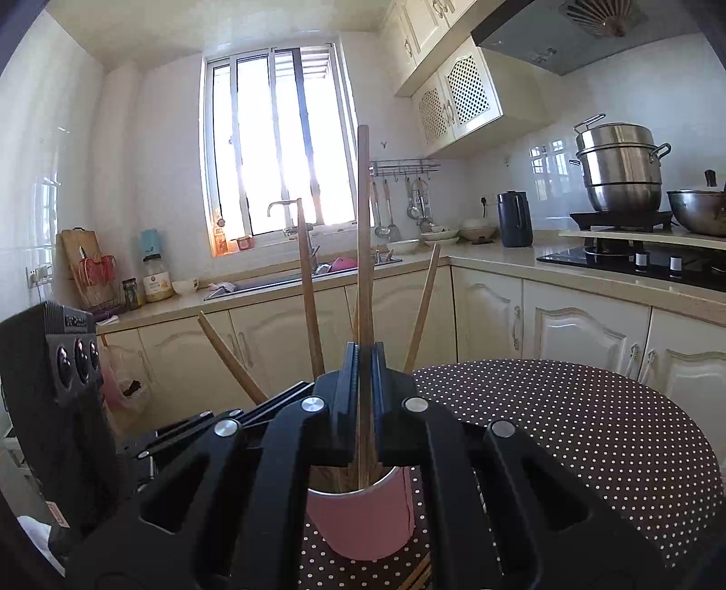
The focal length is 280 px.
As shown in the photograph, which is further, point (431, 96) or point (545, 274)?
point (431, 96)

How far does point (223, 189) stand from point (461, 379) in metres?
1.639

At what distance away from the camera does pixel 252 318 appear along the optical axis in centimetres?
97.5

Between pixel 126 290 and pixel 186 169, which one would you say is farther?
pixel 186 169

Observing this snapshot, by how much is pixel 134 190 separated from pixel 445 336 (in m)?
1.902

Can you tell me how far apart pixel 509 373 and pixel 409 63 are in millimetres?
1682

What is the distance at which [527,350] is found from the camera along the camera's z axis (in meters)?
0.735

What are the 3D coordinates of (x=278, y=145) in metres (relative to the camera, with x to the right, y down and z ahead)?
(-0.528, -0.836, 1.536)

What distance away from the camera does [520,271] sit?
725 millimetres

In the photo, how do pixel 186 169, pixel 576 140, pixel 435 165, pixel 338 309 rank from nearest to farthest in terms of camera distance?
pixel 576 140 < pixel 338 309 < pixel 186 169 < pixel 435 165

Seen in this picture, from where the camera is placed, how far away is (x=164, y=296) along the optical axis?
1239mm

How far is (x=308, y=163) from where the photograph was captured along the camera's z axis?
5.224 ft

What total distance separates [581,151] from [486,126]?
1.934 ft

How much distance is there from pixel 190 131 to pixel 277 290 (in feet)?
4.132

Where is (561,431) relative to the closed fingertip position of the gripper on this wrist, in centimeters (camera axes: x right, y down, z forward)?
(23.0, 14.0, 10.5)

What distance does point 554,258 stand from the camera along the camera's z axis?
0.675 m

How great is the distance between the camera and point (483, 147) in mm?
1373

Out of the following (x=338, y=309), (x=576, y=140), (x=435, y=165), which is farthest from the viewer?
(x=435, y=165)

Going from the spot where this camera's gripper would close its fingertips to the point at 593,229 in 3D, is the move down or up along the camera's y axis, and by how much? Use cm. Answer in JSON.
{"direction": "up", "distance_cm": 18.1}

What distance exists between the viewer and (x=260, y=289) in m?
1.021

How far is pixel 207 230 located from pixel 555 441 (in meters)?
1.694

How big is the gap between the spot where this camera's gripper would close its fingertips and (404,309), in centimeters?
97.2

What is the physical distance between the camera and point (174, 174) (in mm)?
1310

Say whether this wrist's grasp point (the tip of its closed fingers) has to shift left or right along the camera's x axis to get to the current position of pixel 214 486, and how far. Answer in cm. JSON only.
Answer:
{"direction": "left", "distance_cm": 3.5}

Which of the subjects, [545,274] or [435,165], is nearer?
[545,274]

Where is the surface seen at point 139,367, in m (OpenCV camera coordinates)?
(-0.956, 0.368, 0.871)

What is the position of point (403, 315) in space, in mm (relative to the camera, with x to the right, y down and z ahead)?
(153, 133, 1088)
